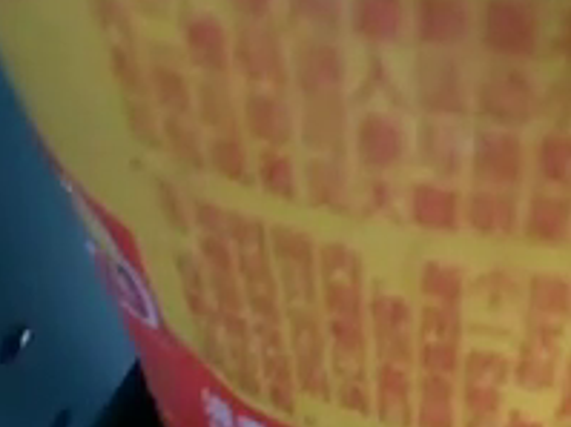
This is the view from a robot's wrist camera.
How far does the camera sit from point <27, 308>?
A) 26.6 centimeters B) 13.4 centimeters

B

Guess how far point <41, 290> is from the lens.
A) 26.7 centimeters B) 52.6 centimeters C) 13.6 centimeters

C

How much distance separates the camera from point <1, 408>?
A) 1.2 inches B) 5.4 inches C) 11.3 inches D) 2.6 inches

B

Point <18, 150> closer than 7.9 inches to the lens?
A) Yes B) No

A

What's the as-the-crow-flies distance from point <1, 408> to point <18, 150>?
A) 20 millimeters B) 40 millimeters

B

